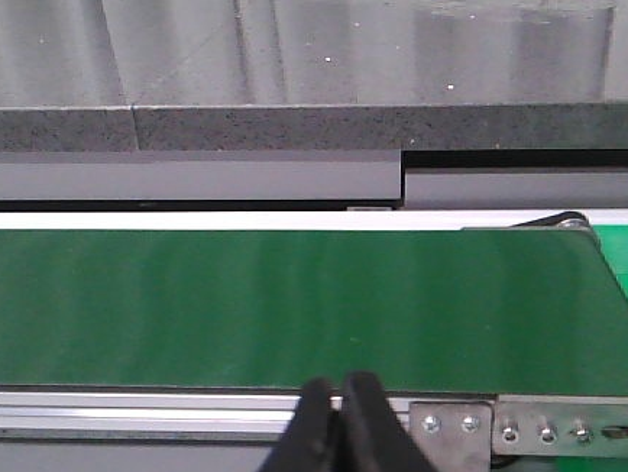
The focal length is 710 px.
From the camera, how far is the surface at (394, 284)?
The depth is 36.6 centimeters.
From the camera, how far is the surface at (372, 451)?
The depth is 8.8 centimeters.
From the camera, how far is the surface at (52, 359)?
The depth is 32.2 centimeters.
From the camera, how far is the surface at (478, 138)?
The depth is 56.5 centimeters.
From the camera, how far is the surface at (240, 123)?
The depth is 57.5 centimeters.
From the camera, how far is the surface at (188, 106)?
The depth is 57.6 centimeters.
